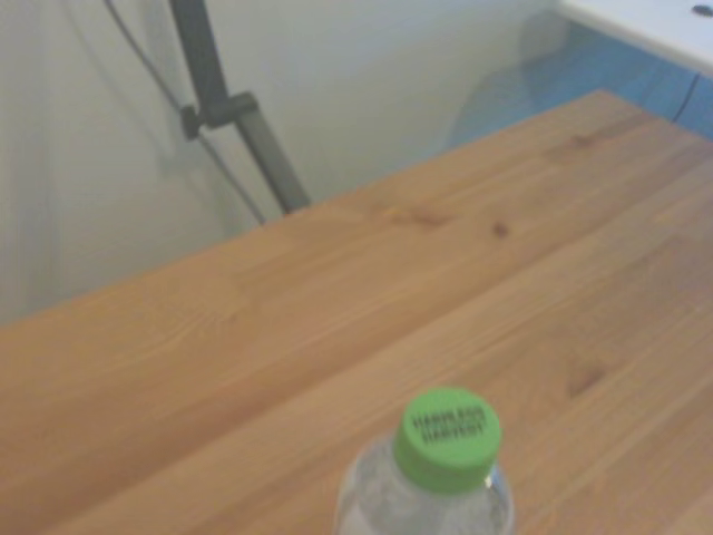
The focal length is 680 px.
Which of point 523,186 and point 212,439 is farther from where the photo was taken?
point 523,186

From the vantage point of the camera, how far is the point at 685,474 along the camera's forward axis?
1.356 ft

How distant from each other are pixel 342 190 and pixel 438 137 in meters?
0.197

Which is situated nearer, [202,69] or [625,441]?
[625,441]

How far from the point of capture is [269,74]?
839 mm

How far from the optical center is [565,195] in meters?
0.622

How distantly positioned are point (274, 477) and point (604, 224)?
0.363 m

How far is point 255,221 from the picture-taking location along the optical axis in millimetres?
962

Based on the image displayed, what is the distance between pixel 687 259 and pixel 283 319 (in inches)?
13.13

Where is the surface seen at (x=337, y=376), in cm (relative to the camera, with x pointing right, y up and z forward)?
(-1.2, -7.0, 45.2)

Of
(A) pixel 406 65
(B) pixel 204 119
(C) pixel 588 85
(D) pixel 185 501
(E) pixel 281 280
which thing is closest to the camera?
(D) pixel 185 501

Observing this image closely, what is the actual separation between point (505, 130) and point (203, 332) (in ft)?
1.287

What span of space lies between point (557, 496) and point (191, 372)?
0.779ft

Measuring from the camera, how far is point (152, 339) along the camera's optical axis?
1.534 feet

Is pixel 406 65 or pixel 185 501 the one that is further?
pixel 406 65

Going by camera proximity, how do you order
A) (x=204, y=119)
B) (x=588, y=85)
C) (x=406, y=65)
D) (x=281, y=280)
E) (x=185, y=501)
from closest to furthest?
1. (x=185, y=501)
2. (x=281, y=280)
3. (x=204, y=119)
4. (x=406, y=65)
5. (x=588, y=85)

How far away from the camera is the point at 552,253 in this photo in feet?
1.832

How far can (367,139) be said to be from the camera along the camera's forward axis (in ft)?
3.337

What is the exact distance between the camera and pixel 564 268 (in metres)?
0.546

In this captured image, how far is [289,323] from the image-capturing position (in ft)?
1.590

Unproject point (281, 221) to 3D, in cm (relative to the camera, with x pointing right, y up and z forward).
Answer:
(-6.1, 4.2, 57.2)

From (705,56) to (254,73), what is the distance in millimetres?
548

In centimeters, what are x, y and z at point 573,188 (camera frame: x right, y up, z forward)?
(20.0, 7.5, 63.0)
